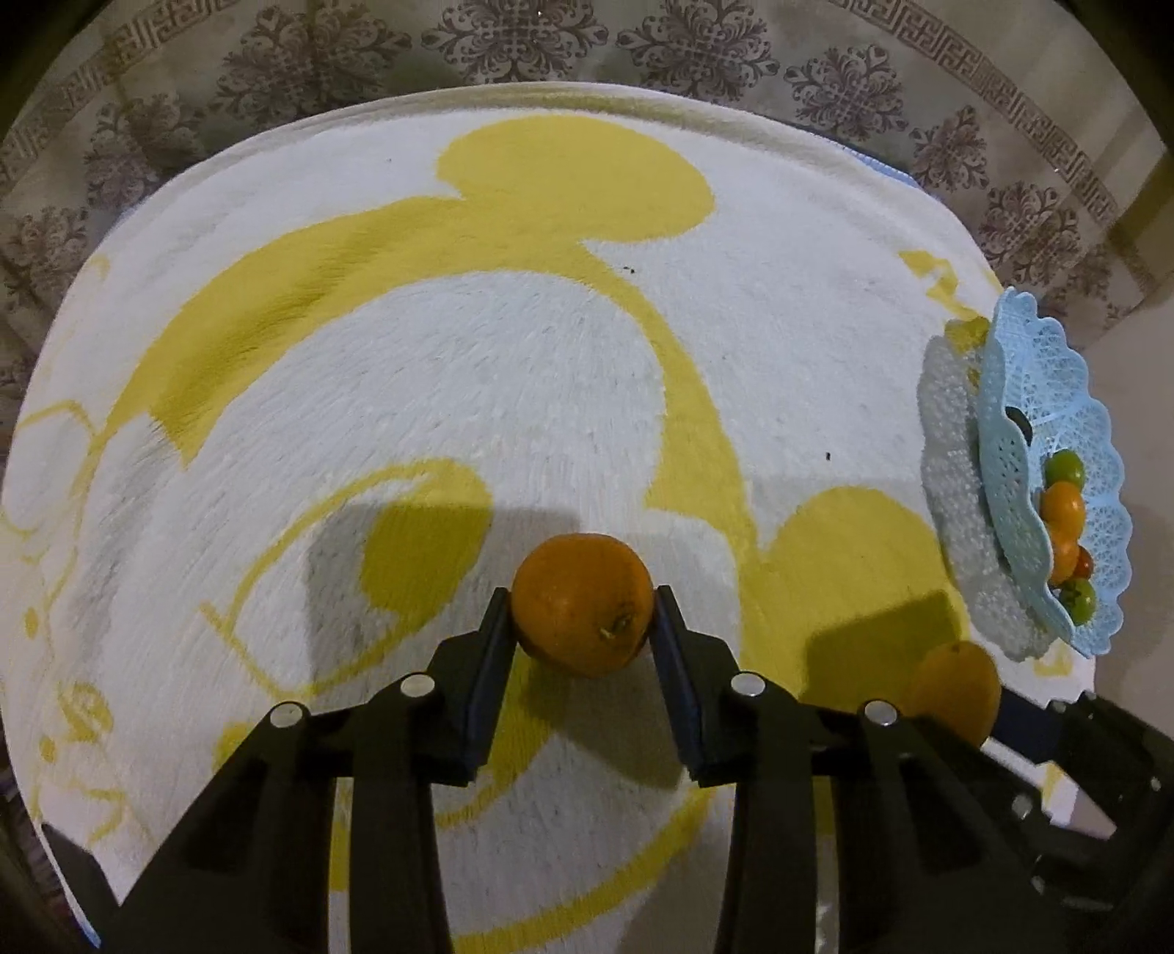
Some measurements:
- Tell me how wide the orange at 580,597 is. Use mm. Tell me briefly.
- Side to side, the width of the orange at 580,597 is about 35 millimetres.
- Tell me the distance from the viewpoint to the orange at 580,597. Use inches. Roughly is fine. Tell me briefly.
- The estimated depth of the orange at 580,597 from the camera is 4 inches.
